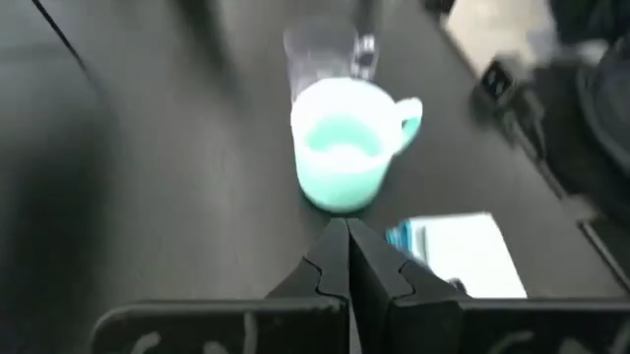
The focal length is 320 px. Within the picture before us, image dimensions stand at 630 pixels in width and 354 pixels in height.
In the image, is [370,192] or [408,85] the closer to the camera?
[370,192]

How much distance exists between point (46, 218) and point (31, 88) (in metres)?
0.190

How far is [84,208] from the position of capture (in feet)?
1.004

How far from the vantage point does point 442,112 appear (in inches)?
15.15

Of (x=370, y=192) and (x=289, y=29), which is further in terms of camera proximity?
(x=289, y=29)

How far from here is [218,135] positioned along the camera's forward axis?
356 mm

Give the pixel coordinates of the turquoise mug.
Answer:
(340, 147)

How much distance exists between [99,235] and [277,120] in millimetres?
211

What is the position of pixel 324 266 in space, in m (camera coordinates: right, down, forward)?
(0.001, 0.019, 0.070)

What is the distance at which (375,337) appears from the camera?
71 millimetres

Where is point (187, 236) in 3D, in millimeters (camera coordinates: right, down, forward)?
(-121, 52, 296)

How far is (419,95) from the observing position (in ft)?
1.302

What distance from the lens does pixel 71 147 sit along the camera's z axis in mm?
342

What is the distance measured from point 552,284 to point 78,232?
0.439m

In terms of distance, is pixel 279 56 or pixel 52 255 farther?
pixel 279 56

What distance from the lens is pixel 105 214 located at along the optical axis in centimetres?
30.4

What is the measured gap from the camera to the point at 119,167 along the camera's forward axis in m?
0.331

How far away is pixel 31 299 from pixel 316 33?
0.420 metres
